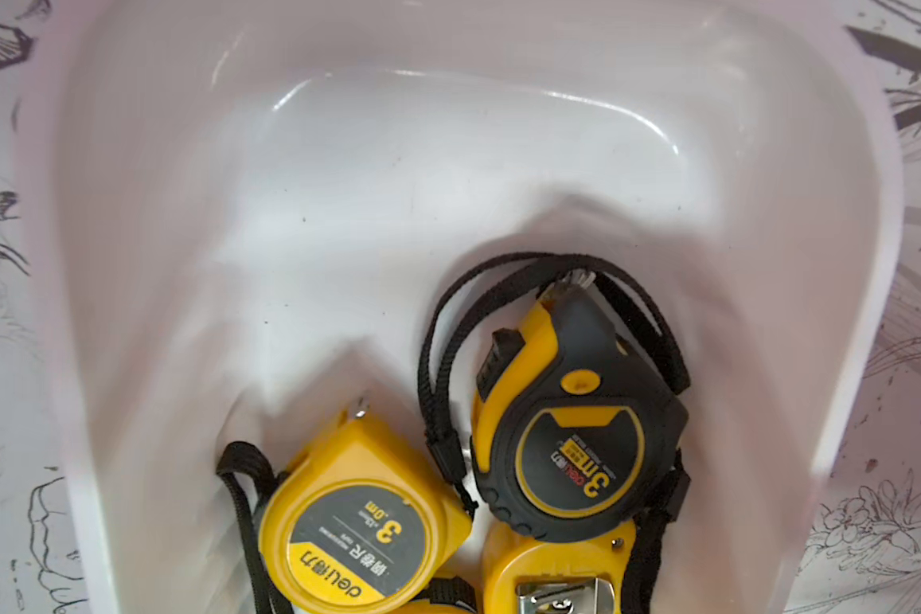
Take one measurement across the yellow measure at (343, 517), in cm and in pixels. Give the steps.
Real size ~ 5.4 cm
Edges: (288, 468), (422, 586)
Size in the image = sqrt((422 - 288)**2 + (586 - 468)**2) = 179 px
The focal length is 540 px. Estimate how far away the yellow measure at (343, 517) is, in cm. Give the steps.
Depth = focal length * real size / size in the image = 540 * 5.4 / 179 = 16.3 cm
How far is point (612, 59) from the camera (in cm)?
14.9
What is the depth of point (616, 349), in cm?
14.5
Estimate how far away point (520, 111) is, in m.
0.150
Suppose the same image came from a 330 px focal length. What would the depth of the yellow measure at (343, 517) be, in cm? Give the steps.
Depth = focal length * real size / size in the image = 330 * 5.4 / 179 = 10.0 cm
